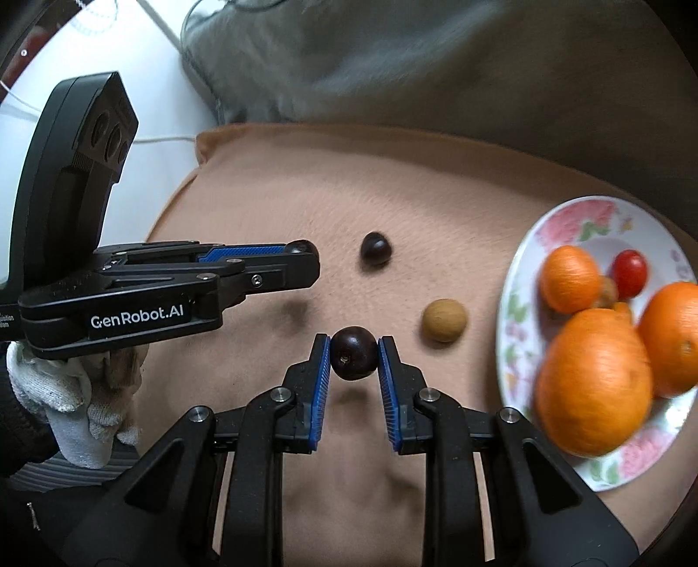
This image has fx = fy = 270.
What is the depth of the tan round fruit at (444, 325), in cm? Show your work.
Real size: about 2.4 cm
Opposite edges: (444, 298), (444, 342)
Apparent size = 342 - 298 = 44 px
Depth = focal length * real size / apparent size = 270 * 2.4 / 44 = 14.7 cm
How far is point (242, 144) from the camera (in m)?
0.32
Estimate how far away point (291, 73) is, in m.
0.20
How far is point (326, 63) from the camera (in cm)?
16.9
